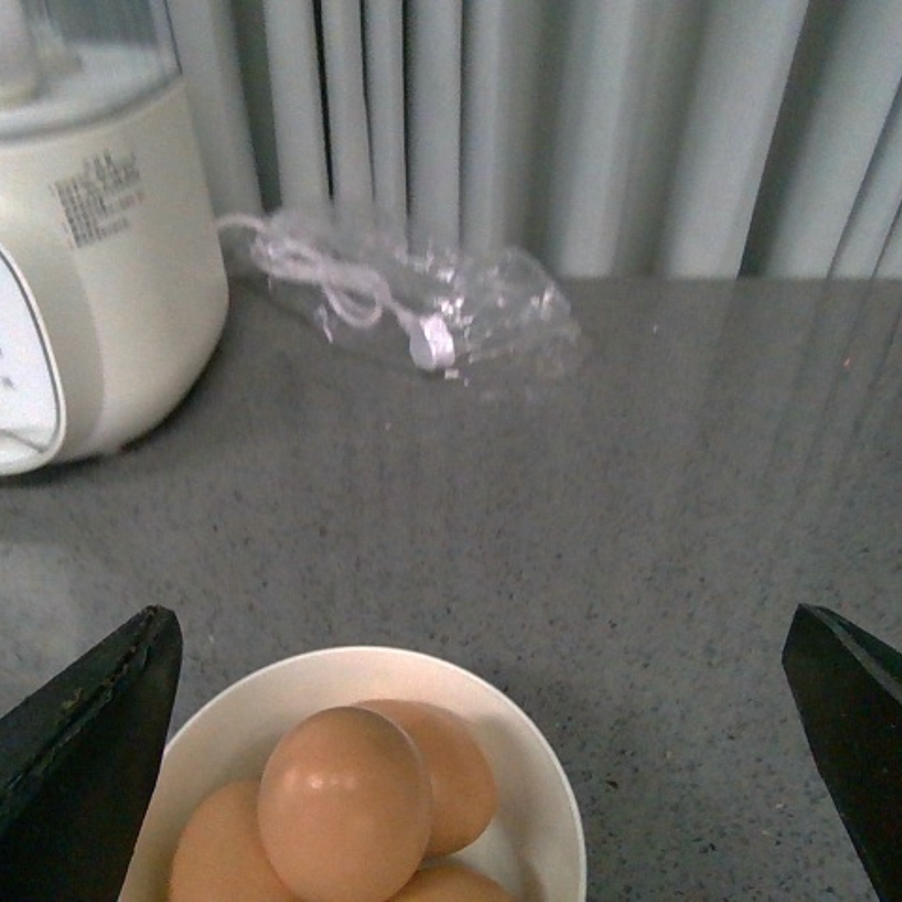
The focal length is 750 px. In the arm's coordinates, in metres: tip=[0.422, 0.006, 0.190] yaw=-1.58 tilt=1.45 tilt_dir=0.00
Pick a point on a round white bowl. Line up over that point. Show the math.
Round white bowl: pixel (530, 850)
Where the gripper would land: below the image
Gap right in the image ≈ 0.022 m
Gap up in the image ≈ 0.031 m
Image right, in the arm's axes = (cos(yaw), sin(yaw)) = (cos(-1.58), sin(-1.58)) = (-0.009, -1.000)
Image up, in the arm's axes = (-sin(yaw), cos(yaw)) = (1.000, -0.009)
Move = gap right * image right + gap up * image up = 0.022 * (-0.009, -1.000) + 0.031 * (1.000, -0.009) = (0.031, -0.022) m
New position = tip + move = (0.422, 0.006) + (0.031, -0.022) = (0.453, -0.016) m
Distance to move = sqrt(0.031^2 + (-0.022)^2) = 0.038 m
Already lined up (within 0.02 m)? 0.038 >= 0.02, so no
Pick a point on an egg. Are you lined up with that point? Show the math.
Egg: pixel (348, 797)
Where the gripper would land: below the image
Gap right in the image ≈ -0.023 m
Gap up in the image ≈ 0.020 m
Image right, in the arm's axes = (cos(yaw), sin(yaw)) = (cos(-1.58), sin(-1.58)) = (-0.009, -1.000)
Image up, in the arm's axes = (-sin(yaw), cos(yaw)) = (1.000, -0.009)
Move = gap right * image right + gap up * image up = -0.023 * (-0.009, -1.000) + 0.020 * (1.000, -0.009) = (0.020, 0.023) m
New position = tip + move = (0.422, 0.006) + (0.020, 0.023) = (0.442, 0.029) m
Distance to move = sqrt(0.020^2 + 0.023^2) = 0.030 m
Lined up (within 0.02 m)? 0.030 >= 0.02, so no
